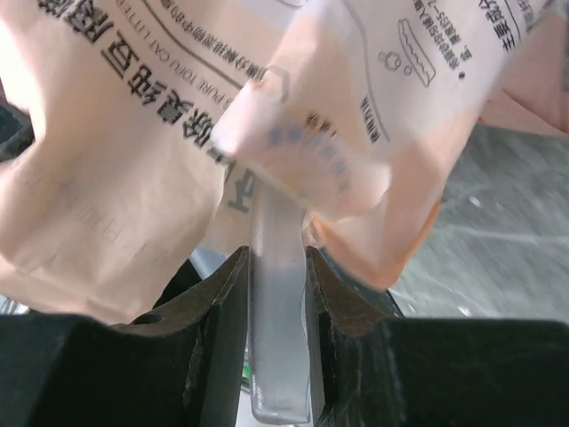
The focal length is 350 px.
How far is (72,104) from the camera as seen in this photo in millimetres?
109

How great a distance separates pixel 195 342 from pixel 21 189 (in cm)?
8.6

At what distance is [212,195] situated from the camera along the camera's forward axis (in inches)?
5.17

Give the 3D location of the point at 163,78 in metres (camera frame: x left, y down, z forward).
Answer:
(0.044, -0.045, 0.118)

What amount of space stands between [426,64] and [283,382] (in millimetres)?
114

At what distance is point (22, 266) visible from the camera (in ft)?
0.35

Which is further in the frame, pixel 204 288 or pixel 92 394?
pixel 204 288

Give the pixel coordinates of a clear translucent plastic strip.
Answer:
(280, 357)

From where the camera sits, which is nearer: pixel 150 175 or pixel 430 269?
pixel 150 175

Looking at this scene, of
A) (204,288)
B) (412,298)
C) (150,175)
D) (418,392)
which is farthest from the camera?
(412,298)

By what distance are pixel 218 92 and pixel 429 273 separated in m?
0.25

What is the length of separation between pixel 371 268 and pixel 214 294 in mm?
62

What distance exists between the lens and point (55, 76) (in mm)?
106

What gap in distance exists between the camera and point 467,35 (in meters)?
0.10

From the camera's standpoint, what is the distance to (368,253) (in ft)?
0.42

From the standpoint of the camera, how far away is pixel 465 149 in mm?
232

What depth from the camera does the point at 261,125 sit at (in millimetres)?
100

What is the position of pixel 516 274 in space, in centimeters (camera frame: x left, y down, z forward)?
(-16.0, 4.4, 24.5)
